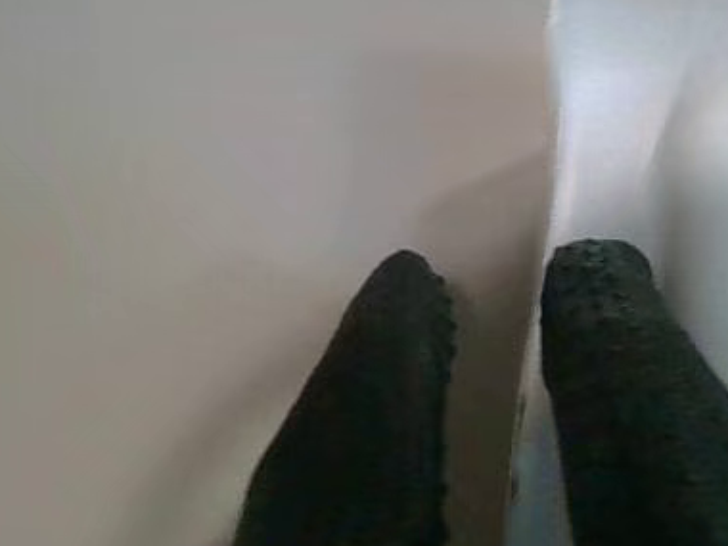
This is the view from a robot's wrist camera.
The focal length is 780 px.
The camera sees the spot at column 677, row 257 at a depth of 0.11 m.
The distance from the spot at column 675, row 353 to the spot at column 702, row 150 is 0.06 m.
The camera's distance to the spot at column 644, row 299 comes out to 0.08 m.
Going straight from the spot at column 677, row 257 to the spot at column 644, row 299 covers 0.03 m.
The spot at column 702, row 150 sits 0.12 m from the camera.
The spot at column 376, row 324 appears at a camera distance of 0.08 m.
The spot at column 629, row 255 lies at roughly 0.09 m from the camera.
